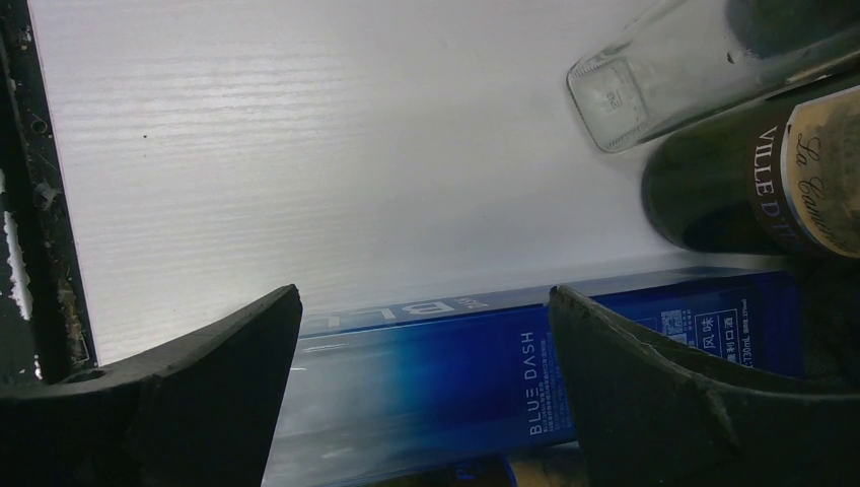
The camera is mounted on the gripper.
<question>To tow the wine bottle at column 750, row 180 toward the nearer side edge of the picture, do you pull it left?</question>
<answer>No.</answer>
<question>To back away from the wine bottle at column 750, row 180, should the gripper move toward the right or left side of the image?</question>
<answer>Left.</answer>
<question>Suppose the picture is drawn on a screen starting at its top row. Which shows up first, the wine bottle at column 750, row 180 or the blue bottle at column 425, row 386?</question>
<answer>The wine bottle.</answer>
